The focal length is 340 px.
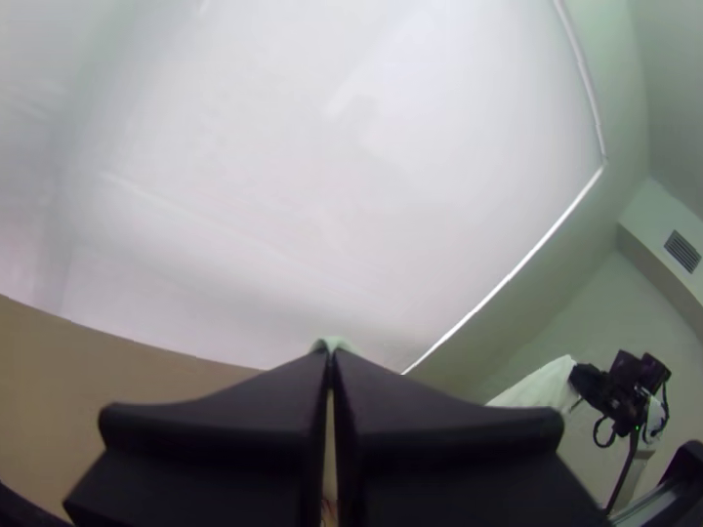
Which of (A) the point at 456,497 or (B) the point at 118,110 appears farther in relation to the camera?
(B) the point at 118,110

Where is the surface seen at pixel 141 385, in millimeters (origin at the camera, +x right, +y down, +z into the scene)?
(-382, 223, 500)

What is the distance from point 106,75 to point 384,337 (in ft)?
3.497

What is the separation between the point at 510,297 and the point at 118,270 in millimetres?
1388

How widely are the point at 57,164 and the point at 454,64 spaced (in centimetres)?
80.2

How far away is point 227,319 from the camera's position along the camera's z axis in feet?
2.615

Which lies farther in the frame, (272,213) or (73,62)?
(272,213)

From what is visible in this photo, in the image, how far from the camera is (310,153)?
623 millimetres

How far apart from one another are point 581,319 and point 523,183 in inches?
53.23

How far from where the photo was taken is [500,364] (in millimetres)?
1865

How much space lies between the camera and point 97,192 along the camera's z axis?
476 mm

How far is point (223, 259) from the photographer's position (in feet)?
2.259

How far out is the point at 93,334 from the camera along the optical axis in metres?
0.489

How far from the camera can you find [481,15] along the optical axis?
0.539 m

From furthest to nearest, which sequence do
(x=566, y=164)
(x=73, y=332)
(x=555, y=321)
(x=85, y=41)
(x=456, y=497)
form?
1. (x=555, y=321)
2. (x=566, y=164)
3. (x=73, y=332)
4. (x=85, y=41)
5. (x=456, y=497)

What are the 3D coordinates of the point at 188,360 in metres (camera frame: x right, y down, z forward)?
(-0.343, 0.207, 0.636)

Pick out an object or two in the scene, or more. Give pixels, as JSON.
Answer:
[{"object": "air vent", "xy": [682, 251]}]

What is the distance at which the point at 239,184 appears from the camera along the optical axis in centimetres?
60.3
